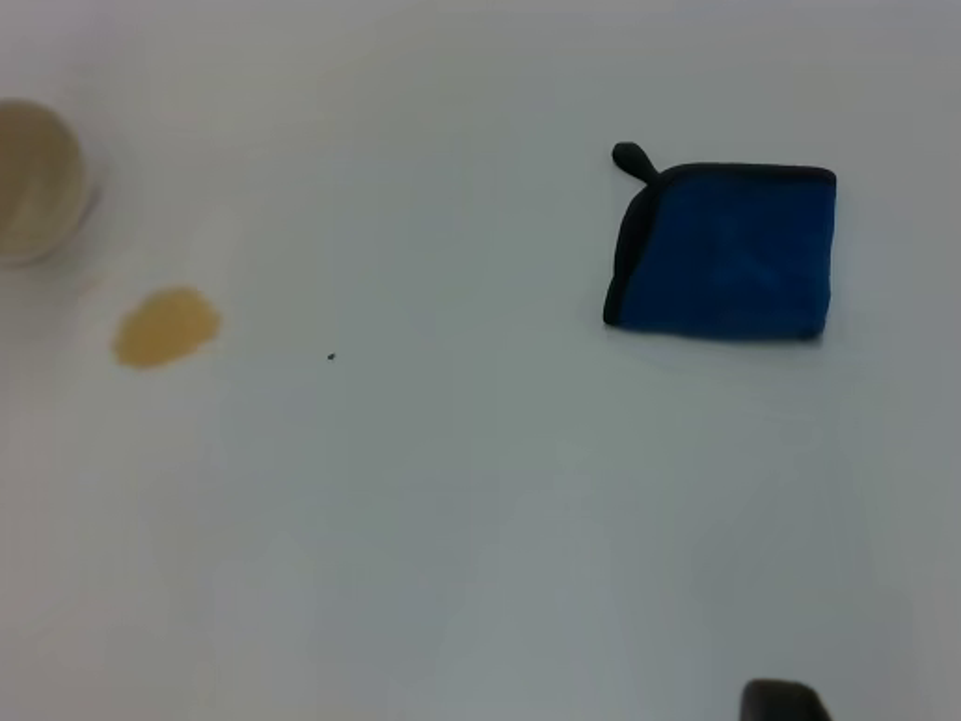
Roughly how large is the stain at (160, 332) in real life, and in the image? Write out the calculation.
Actual size ≈ 5.7 cm
Edge pixels: (121, 362), (206, 298)
Size in the image = √((206 - 121)² + (362 - 298)²) = 106 px
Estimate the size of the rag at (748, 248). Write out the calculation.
Actual size ≈ 11.2 cm
Edge pixels: (619, 236), (830, 256)
Size in the image = √((830 - 619)² + (256 - 236)²) = 212 px
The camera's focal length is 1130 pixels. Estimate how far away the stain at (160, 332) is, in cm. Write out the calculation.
Depth = focal length × actual size / size in the image = 1130 × 5.7 / 106 = 60.8 cm
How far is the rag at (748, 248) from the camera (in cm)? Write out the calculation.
Depth = focal length × actual size / size in the image = 1130 × 11.2 / 212 = 59.7 cm
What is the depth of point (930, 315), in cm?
58.7
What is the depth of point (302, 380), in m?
0.592
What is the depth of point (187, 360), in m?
0.604
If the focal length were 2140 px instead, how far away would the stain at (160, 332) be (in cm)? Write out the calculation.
Depth = focal length × actual size / size in the image = 2140 × 5.7 / 106 = 115.1 cm
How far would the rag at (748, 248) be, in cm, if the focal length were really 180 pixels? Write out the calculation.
Depth = focal length × actual size / size in the image = 180 × 11.2 / 212 = 9.5 cm
